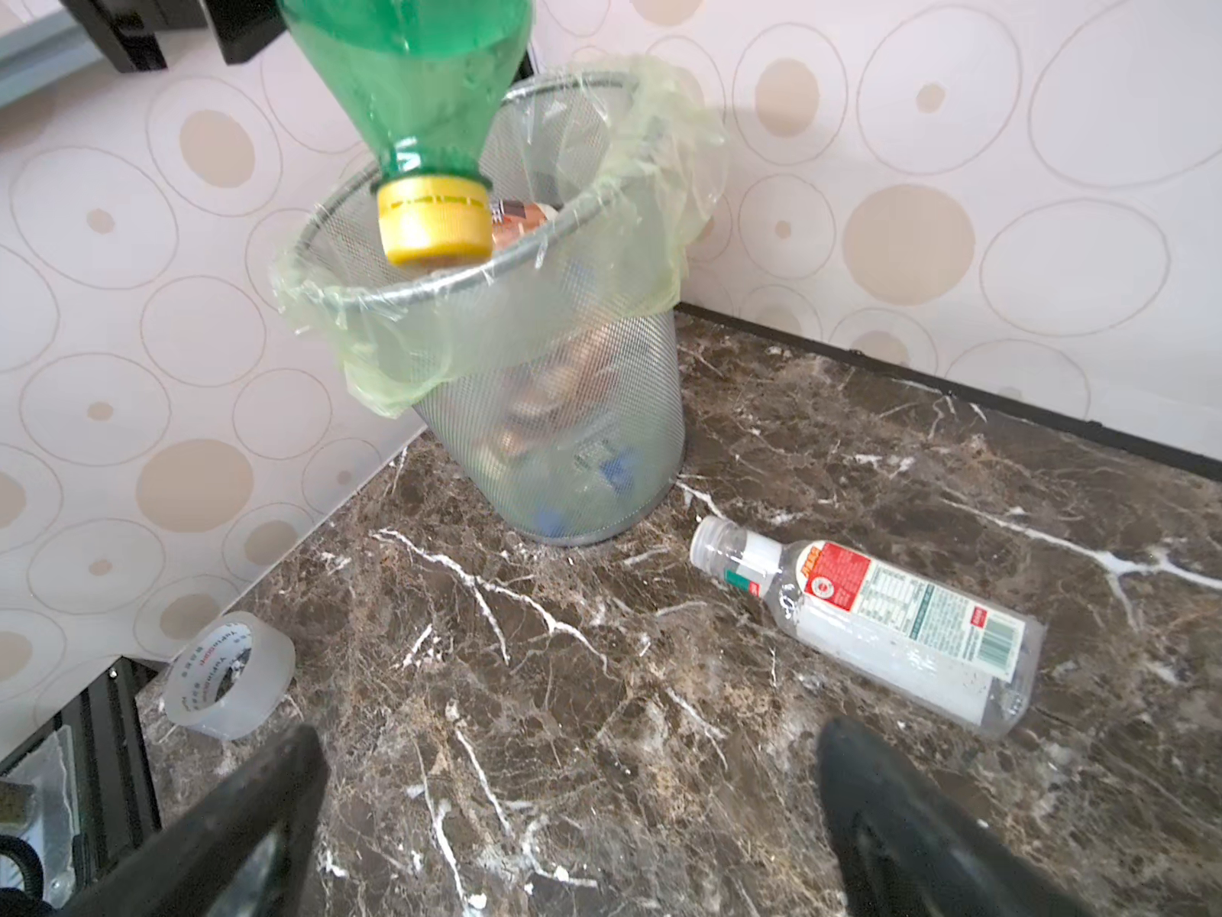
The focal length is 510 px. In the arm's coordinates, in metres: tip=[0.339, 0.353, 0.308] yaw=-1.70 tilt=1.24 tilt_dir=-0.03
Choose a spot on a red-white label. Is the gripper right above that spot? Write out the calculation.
Red-white label: at (873, 609)
Where the gripper would land: (716, 907)
Offset right in the picture ≈ 0.125 m
Offset up in the picture ≈ 0.125 m
Picture right, in the arm's axes = (cos(yaw), sin(yaw)) = (cos(-1.70), sin(-1.70)) = (-0.129, -0.992)
Picture up, in the arm's axes = (-sin(yaw), cos(yaw)) = (0.992, -0.129)
Move = offset right * picture right + offset up * picture up = 0.125 * (-0.129, -0.992) + 0.125 * (0.992, -0.129) = (0.108, -0.140) m
Goal = tip + move = (0.339, 0.353) + (0.108, -0.140) = (0.447, 0.213) m
Length of the move = sqrt(0.108^2 + (-0.140)^2) = 0.177 m
Lined up (within 0.02 m)? 0.177 >= 0.02, so no
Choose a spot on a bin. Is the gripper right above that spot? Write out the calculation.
Bin: at (553, 398)
Where the gripper would land: (716, 907)
Offset right in the picture ≈ -0.049 m
Offset up in the picture ≈ 0.242 m
Picture right, in the arm's axes = (cos(yaw), sin(yaw)) = (cos(-1.70), sin(-1.70)) = (-0.129, -0.992)
Picture up, in the arm's axes = (-sin(yaw), cos(yaw)) = (0.992, -0.129)
Move = offset right * picture right + offset up * picture up = -0.049 * (-0.129, -0.992) + 0.242 * (0.992, -0.129) = (0.246, 0.017) m
Goal = tip + move = (0.339, 0.353) + (0.246, 0.017) = (0.585, 0.370) m
Length of the move = sqrt(0.246^2 + 0.017^2) = 0.247 m
Lined up (within 0.02 m)? 0.247 >= 0.02, so no
